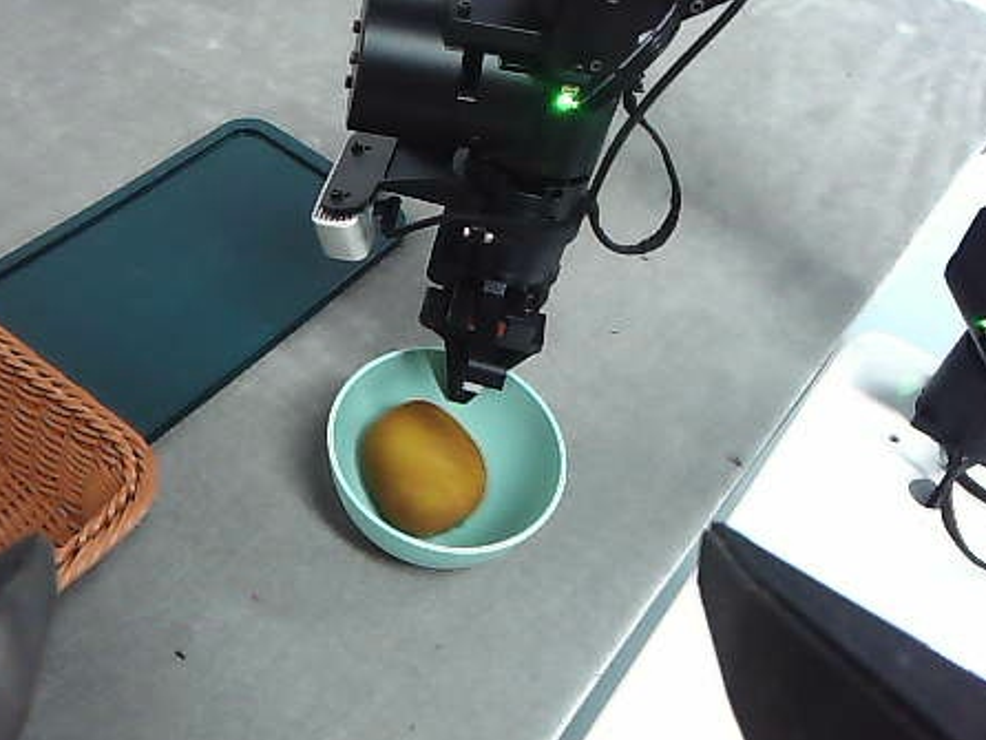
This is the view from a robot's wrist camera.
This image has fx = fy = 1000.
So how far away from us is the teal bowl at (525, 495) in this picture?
50.9 cm
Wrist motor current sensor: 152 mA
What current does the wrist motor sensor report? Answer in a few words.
152 mA
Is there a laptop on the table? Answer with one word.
No
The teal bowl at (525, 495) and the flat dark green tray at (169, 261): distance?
27.1 cm
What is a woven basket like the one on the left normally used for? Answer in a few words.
Holding or carrying things
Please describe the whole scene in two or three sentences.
A black robot arm with a green light reaches down over a mint-green bowl holding a rounded yellow-brown object on a grey tabletop. A flat dark green tray and part of an orange-brown woven basket are on the left. Dark gripper fingers show at the lower edges, and part of another black device is visible on the right.
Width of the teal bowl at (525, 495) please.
12.2 cm
